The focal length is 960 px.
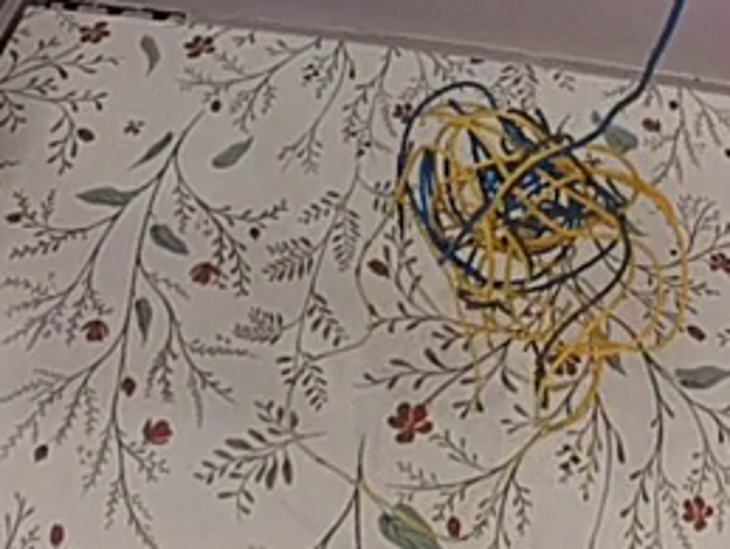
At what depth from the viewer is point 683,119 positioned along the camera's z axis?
518mm

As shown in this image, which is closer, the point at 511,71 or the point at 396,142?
the point at 396,142

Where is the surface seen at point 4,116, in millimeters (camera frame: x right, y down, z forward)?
(-193, -79, 484)

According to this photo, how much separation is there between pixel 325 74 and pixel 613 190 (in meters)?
0.168

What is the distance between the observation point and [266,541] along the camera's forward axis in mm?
365

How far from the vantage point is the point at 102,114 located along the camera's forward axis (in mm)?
489

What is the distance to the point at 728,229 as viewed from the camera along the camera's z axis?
470mm

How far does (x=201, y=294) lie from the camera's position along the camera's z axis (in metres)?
0.430

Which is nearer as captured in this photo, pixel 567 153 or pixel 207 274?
pixel 207 274

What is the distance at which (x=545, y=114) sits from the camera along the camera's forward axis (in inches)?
20.13

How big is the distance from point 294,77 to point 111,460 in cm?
23.6

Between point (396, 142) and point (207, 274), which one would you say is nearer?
point (207, 274)

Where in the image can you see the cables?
(536, 223)

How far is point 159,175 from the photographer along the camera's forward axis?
1.535 feet

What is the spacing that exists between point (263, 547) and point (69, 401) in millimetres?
103

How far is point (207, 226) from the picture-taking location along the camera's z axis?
45.2 cm

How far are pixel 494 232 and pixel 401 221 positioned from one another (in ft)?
0.149

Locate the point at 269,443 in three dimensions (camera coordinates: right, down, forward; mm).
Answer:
(-40, 69, 389)
